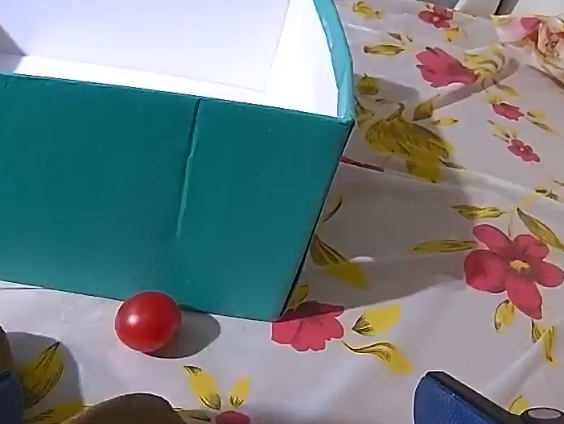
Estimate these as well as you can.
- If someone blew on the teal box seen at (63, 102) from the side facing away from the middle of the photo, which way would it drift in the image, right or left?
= right
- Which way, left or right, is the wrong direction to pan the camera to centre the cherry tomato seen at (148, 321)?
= right
